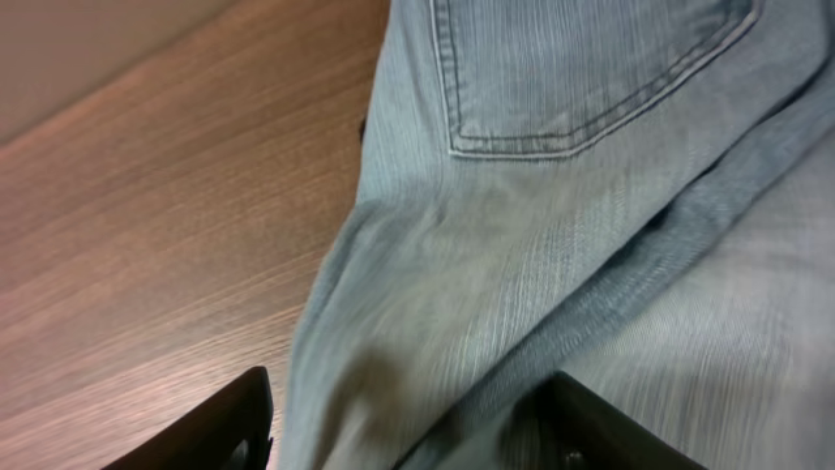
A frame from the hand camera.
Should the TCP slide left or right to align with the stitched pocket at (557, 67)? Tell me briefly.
Going by the photo, right.

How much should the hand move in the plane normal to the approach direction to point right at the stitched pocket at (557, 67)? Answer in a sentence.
It's 6.5 cm to the right and 6.0 cm up.

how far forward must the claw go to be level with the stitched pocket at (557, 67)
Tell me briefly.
13.5 cm ahead.

